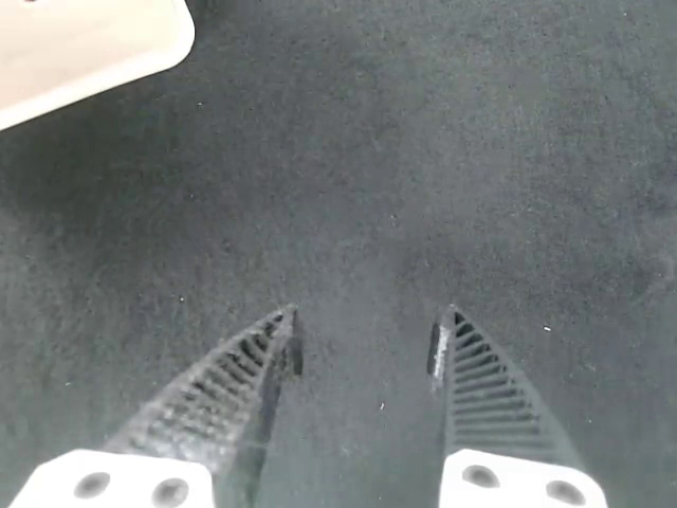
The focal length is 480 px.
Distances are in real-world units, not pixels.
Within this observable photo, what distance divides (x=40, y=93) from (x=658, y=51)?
0.27m

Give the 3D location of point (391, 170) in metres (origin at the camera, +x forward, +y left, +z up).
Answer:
(0.209, -0.026, 0.034)

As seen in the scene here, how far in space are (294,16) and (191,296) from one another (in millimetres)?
133

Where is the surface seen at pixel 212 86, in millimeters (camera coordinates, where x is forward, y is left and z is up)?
(214, 53, 72)

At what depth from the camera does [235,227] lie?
8.10 inches

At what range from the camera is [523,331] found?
20.0 centimetres

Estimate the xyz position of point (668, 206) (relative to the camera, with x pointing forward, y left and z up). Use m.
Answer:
(0.207, -0.144, 0.018)

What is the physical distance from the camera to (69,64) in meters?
0.20

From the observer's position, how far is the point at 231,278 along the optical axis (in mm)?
203

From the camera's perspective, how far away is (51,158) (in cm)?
21.0

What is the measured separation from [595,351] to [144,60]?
23.0 cm

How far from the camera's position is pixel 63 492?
0.07 metres

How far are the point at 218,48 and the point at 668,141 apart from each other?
202mm

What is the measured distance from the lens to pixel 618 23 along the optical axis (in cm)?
21.6

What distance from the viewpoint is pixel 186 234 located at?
0.20m

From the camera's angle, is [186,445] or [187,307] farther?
[187,307]

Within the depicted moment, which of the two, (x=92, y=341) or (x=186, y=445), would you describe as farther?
(x=92, y=341)

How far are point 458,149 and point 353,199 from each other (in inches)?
2.01

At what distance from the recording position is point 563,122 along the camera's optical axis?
8.34 inches

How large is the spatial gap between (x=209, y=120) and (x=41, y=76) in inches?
2.76
